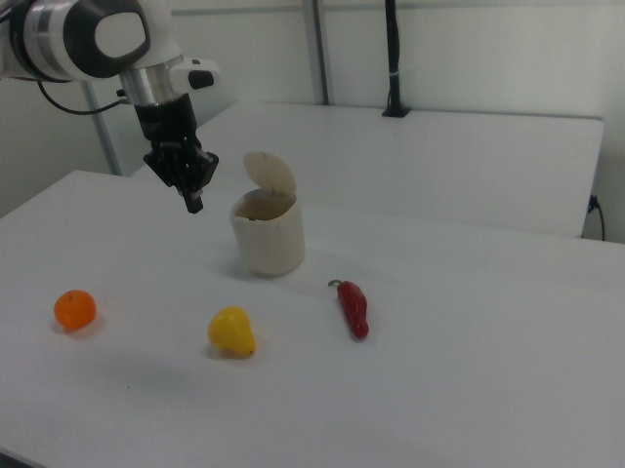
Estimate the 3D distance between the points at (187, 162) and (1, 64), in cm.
25.5
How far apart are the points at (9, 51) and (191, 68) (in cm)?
21.3
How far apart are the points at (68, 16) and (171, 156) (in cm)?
24.7
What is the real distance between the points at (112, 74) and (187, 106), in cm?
12.6
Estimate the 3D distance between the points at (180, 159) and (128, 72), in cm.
13.6
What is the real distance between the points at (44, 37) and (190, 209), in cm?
31.4
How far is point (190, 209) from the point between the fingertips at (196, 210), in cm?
1.4
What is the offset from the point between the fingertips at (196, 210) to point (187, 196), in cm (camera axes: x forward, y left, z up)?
-2.5, 0.8, 1.9
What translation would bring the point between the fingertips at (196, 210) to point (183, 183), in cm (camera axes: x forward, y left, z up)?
-3.6, 1.3, 3.7
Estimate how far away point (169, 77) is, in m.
0.765
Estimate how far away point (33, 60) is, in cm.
69.1
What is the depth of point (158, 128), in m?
0.795
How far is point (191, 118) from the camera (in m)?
0.816
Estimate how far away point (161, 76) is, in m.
0.758
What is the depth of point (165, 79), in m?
0.762
